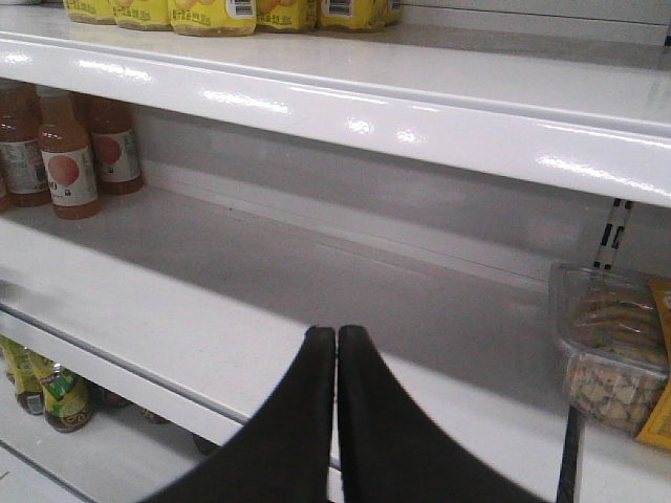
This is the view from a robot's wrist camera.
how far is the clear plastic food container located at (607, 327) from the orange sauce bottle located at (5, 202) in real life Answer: The distance of the orange sauce bottle located at (5, 202) from the clear plastic food container located at (607, 327) is about 84.0 cm.
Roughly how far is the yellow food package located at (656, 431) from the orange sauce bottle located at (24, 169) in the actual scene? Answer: A straight line from the yellow food package located at (656, 431) to the orange sauce bottle located at (24, 169) would be 86.8 cm long.
